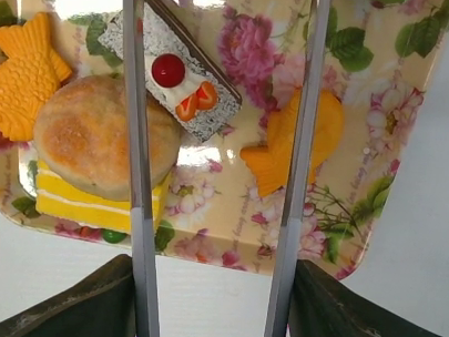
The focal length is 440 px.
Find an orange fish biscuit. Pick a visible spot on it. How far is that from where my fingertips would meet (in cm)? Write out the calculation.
Where the fingertips would meet: at (212, 263), depth ≈ 14.9 cm
Orange fish biscuit: at (29, 78), depth ≈ 20.9 cm
Ahead = object depth - fingertip depth = 20.9 - 14.9 = 6.0 cm
Right of the fingertips ≈ -9.0 cm
Down from the fingertips ≈ -8.2 cm
Total distance = √(ahead² + right² + down²) = √(6.0² + (-9.0)² + (-8.2)²) = 13.6 cm
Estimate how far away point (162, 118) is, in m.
0.197
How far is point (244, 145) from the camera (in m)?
0.233
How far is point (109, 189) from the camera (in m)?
0.184
